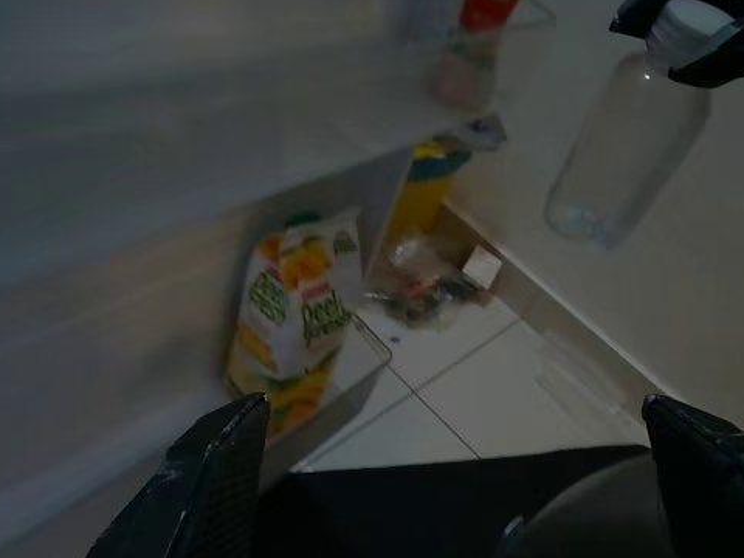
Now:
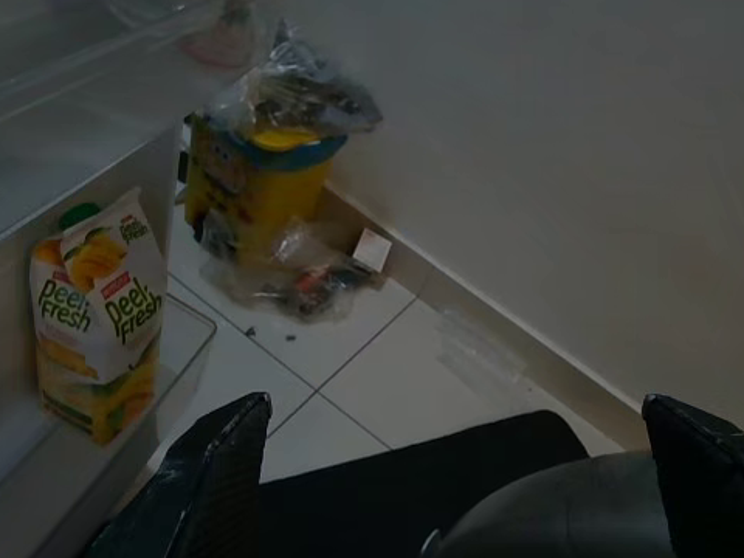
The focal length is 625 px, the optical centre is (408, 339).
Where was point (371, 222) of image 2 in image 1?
[483, 240]
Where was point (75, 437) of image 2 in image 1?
hidden
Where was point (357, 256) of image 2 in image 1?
[466, 271]
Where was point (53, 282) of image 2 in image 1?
[265, 276]
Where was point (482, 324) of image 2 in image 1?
[578, 348]
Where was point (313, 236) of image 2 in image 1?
[428, 246]
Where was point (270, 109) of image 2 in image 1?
hidden
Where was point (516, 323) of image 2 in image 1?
[612, 350]
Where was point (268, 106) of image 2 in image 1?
hidden
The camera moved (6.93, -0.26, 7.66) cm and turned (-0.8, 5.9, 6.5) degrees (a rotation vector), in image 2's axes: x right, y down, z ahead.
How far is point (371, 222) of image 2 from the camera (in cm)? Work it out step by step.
In image 1: (483, 240)
Lens distortion: small
Without the rotation = (483, 240) rotated by (0.8, -5.9, -6.5) degrees = (406, 227)
Shift in x = 406 - 371 = 35 px
Pixels from centre = 406 - 408 = -2 px
Depth = (focal length × move right - pixels from centre × move ahead) / shift = (625 × 6.93 - (-2) × 7.66) / 35 = (4331.25 - (-15.32)) / 35 = 4346.57 / 35 = 124.2 cm
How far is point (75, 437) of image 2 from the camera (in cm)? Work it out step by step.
In image 1: hidden, so can't triangulate
Depth by eye ≈ 55.0 cm
